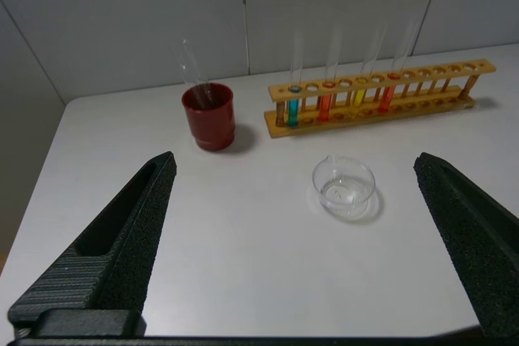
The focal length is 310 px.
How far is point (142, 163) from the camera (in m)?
0.51
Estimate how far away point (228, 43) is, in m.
0.64
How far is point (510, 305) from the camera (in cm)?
7.3
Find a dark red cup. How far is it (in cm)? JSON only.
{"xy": [210, 118], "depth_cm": 47.5}
